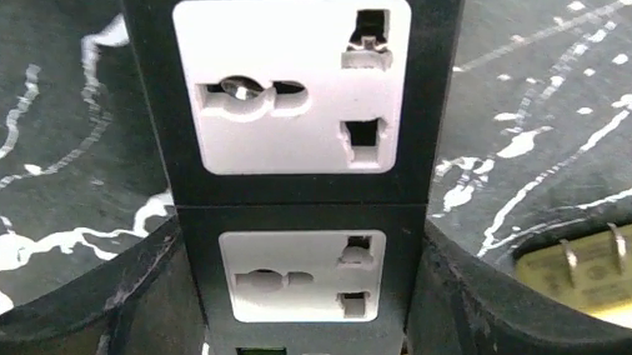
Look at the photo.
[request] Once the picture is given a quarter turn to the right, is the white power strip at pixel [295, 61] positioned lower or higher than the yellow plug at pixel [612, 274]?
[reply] higher
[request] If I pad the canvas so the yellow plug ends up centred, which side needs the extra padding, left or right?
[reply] right
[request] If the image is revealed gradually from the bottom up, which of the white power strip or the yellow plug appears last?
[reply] the white power strip
